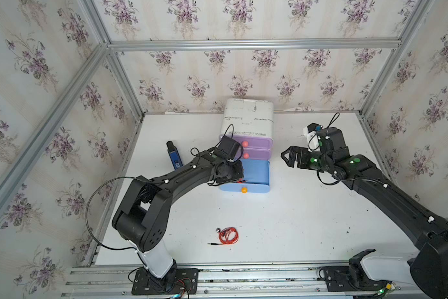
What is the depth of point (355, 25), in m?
0.945
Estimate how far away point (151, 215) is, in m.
0.461
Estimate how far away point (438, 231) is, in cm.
42.2
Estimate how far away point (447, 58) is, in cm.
78.7
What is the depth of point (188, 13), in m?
0.897
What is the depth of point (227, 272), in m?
0.773
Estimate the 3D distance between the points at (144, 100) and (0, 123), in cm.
66.1
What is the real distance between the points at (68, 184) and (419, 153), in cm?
127.2
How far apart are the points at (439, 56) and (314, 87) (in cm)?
48.6
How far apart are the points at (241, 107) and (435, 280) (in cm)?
72.2
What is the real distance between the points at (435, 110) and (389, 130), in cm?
26.6
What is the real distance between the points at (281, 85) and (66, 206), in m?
0.979
